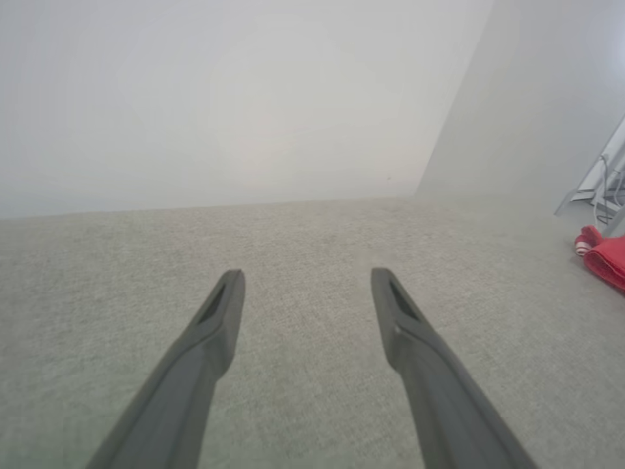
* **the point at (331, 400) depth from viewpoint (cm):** 17.5
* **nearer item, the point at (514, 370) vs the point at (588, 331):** point at (514, 370)
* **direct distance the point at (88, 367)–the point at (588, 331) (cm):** 36.1
